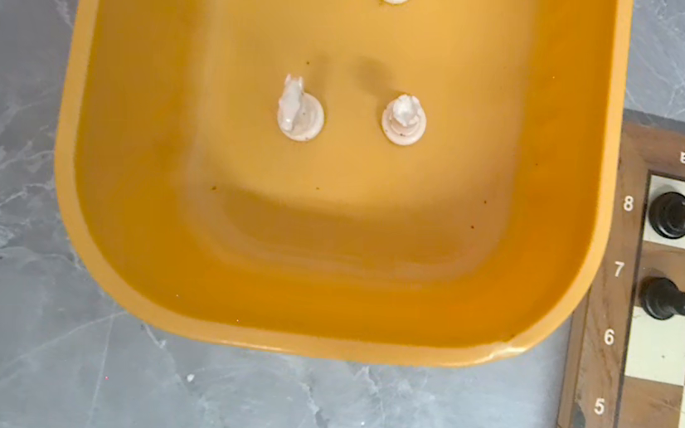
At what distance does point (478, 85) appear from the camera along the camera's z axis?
0.23 metres

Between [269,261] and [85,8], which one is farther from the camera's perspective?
[269,261]

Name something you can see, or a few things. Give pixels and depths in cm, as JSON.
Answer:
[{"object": "yellow tub", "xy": [142, 40], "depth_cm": 20.4}]

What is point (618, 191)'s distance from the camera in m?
0.21

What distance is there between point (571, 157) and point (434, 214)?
0.06 meters

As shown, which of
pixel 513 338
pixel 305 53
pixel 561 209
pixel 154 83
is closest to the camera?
pixel 513 338

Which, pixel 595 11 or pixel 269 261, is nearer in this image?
pixel 595 11

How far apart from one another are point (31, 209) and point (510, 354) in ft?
0.63

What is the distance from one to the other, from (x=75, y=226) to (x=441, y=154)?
0.13 m

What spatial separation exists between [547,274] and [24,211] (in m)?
0.20

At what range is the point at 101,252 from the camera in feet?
0.57

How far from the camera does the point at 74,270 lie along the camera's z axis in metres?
0.24

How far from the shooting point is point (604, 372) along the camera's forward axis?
0.686 feet

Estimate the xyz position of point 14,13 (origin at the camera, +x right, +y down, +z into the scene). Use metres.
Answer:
(-0.126, -0.075, 0.247)

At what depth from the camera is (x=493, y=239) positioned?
225 millimetres

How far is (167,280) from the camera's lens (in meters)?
0.19

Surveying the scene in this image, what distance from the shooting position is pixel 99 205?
183 millimetres

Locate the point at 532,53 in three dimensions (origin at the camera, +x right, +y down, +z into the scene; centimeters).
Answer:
(8.1, -6.4, 22.5)
